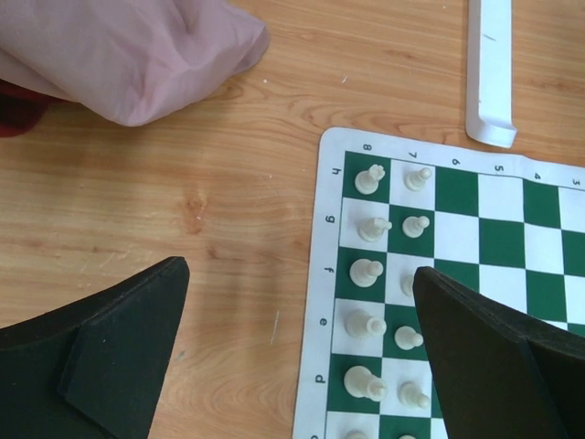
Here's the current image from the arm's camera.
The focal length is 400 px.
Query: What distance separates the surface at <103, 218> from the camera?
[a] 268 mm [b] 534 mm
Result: a
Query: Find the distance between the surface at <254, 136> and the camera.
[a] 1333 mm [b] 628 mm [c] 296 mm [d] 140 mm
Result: c
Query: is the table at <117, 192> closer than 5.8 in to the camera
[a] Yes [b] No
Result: b
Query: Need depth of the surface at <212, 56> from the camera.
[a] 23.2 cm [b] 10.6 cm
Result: a
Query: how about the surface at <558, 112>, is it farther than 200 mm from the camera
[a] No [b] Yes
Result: b
